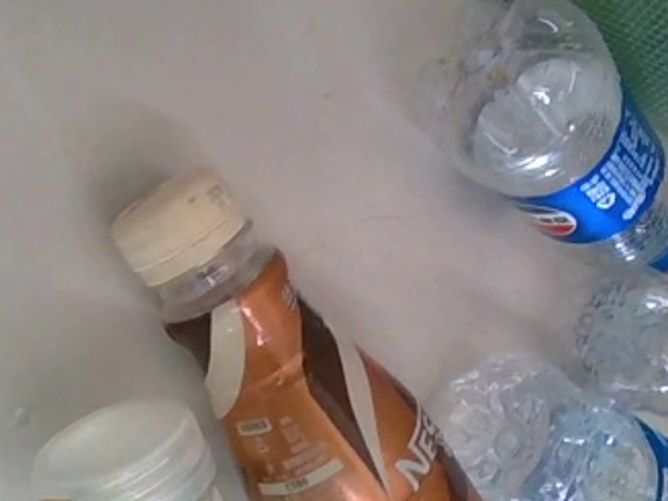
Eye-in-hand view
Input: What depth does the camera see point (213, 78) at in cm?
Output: 23.2 cm
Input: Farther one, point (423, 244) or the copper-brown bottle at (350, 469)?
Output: point (423, 244)
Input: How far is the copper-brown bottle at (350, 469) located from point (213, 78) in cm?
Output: 11.5 cm
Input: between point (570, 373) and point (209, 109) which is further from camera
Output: point (570, 373)
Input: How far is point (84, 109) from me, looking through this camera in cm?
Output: 21.1 cm
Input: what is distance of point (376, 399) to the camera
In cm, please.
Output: 21.8 cm
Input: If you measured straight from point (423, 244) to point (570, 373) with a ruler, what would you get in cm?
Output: 9.9 cm
